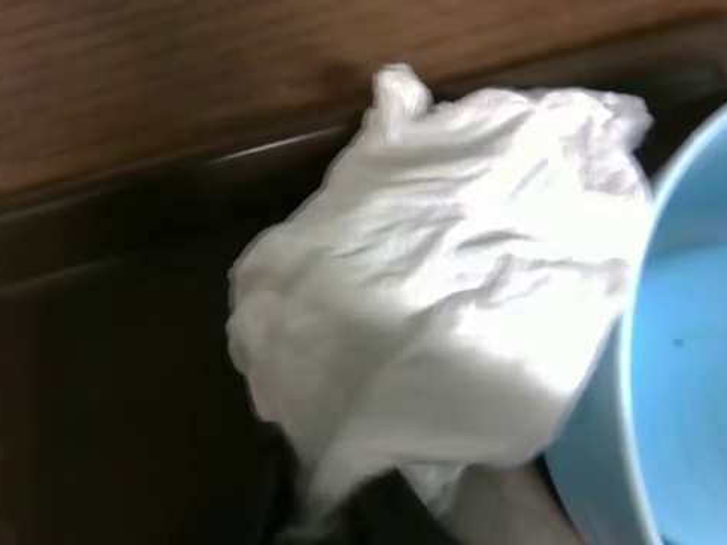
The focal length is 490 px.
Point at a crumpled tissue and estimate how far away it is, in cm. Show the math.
Pixel: (429, 303)
Endpoints: (231, 283), (607, 335)
Size in the image = √((607 - 231)² + (335 - 283)²) = 380 px
True size ≈ 6.1 cm
Distance from the camera = focal length × true size / size in the image = 490 × 6.1 / 380 = 7.9 cm
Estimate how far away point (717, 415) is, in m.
0.087
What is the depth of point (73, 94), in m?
0.124
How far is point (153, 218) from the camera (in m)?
0.116
